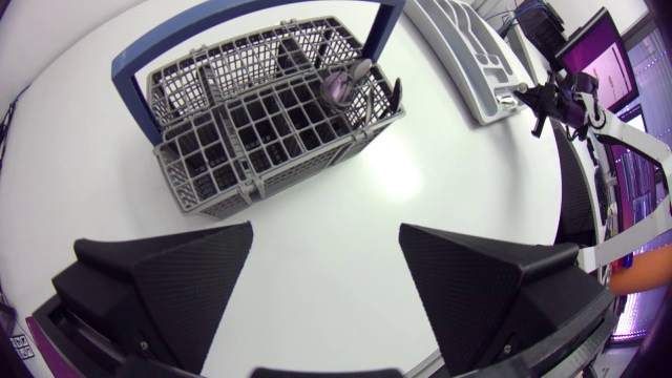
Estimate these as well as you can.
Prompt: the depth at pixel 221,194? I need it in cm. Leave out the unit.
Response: 16.1

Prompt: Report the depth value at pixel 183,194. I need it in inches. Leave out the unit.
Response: 6.1

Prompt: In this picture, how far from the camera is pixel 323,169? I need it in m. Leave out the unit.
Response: 0.302

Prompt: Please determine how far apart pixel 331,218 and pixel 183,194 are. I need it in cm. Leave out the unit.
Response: 18.7

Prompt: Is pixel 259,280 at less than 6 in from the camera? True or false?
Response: false

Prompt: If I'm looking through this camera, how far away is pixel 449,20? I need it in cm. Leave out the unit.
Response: 42.2

